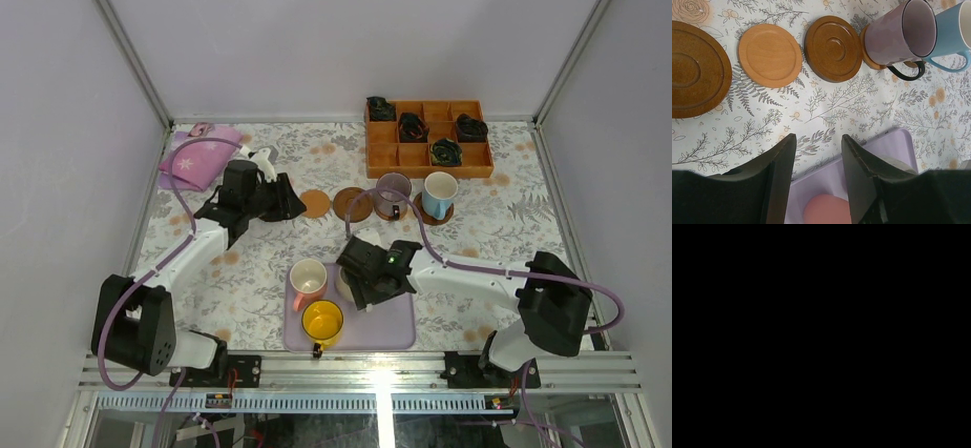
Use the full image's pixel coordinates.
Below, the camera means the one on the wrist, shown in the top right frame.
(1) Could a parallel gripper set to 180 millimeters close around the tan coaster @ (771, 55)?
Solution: yes
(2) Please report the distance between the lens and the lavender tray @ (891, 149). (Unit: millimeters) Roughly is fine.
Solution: 376 millimeters
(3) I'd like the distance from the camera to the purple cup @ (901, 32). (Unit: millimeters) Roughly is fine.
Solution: 257 millimeters
